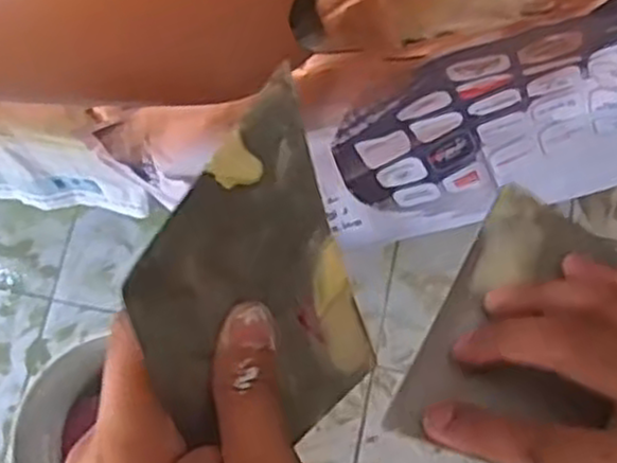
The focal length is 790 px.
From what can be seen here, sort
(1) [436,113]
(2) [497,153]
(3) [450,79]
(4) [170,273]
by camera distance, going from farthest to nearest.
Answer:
(2) [497,153] → (1) [436,113] → (3) [450,79] → (4) [170,273]

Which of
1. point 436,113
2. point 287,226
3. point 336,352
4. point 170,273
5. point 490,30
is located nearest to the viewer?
point 170,273

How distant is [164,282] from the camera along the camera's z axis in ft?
0.761

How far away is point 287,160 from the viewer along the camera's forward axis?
277 mm

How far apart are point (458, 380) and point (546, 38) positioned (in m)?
0.514

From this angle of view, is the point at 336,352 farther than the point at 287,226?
Yes

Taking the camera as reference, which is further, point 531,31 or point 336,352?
point 531,31

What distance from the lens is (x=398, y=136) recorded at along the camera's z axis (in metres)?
0.974

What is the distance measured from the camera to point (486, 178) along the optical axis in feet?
3.596

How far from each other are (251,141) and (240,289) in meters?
0.050

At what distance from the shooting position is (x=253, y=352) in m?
0.261

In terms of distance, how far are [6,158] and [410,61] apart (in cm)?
56.2

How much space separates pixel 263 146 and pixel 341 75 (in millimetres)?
537

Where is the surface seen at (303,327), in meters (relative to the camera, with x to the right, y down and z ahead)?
(-0.002, 0.037, 0.305)

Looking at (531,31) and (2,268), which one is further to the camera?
(2,268)

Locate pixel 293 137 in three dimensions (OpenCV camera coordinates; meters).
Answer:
(-0.005, -0.033, 0.276)

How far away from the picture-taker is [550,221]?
378 mm

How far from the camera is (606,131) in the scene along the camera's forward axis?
1048mm

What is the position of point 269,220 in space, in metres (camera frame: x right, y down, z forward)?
(-0.013, -0.004, 0.274)

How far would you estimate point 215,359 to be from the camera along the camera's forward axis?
0.262 meters

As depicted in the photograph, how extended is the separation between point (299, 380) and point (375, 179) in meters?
0.776

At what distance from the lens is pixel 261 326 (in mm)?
264
